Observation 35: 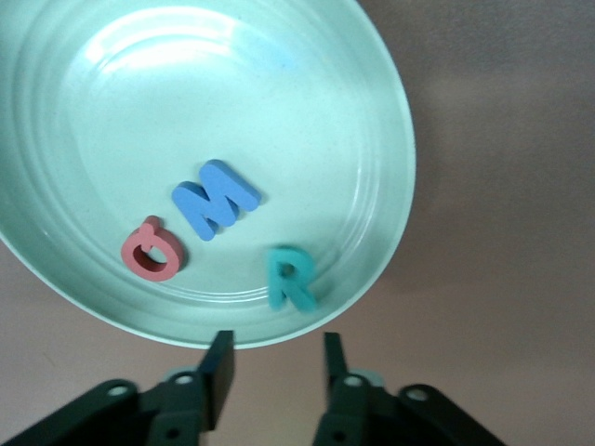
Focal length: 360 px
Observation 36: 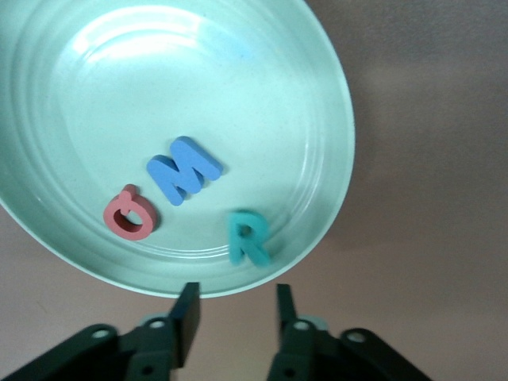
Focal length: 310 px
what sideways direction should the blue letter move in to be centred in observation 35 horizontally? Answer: Right
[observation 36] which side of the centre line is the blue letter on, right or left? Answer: Left
